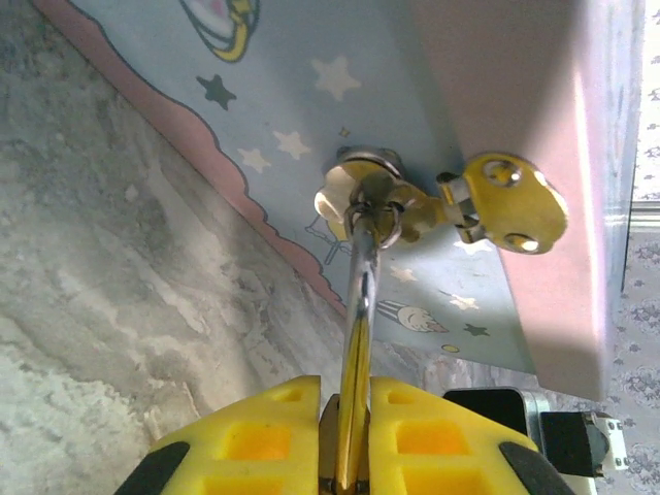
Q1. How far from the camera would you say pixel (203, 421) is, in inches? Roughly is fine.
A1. 3 inches.

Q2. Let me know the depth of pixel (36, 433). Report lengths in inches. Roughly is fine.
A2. 3 inches.

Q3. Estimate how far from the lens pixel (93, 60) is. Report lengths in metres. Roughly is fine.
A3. 0.07 metres.

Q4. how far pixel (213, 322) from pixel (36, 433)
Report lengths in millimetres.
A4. 38 millimetres.

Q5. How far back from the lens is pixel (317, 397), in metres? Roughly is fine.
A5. 0.08 metres.

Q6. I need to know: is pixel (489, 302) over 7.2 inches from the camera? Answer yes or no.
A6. No.

